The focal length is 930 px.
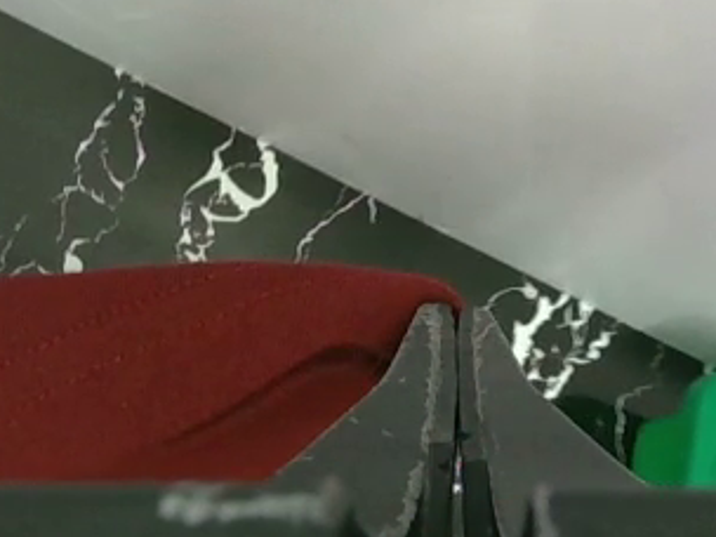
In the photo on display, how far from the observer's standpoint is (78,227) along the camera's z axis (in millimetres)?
330

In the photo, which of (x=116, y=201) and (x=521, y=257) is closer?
(x=116, y=201)

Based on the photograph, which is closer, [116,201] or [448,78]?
[448,78]

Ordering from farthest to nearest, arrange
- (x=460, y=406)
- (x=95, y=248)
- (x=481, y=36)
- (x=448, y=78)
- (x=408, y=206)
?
1. (x=408, y=206)
2. (x=95, y=248)
3. (x=448, y=78)
4. (x=481, y=36)
5. (x=460, y=406)

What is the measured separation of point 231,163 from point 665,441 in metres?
0.196

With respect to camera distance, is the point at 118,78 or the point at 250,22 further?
the point at 118,78

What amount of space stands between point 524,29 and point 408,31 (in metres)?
0.036

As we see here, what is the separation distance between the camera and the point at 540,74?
244 millimetres

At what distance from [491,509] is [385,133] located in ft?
0.809

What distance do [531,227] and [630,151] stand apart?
0.078 meters

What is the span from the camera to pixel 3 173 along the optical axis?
12.84 inches

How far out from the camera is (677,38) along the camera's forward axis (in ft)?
0.680

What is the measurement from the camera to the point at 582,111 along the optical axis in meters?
0.253

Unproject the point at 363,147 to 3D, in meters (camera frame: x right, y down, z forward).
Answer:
(0.003, -0.043, 0.330)

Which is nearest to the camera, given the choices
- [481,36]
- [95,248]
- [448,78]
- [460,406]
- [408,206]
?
[460,406]

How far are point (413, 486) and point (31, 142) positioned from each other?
28.3 centimetres

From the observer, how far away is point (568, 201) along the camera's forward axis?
0.307 metres

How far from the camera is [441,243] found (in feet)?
1.219

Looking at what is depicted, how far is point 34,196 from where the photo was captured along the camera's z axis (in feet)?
1.075

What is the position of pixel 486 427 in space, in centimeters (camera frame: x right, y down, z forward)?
(1.3, 1.6, 9.5)

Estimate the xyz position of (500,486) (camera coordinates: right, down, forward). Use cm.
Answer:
(1.2, 1.8, 7.9)

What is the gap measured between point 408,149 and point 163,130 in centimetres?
9.3

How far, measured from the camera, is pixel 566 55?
0.758 ft
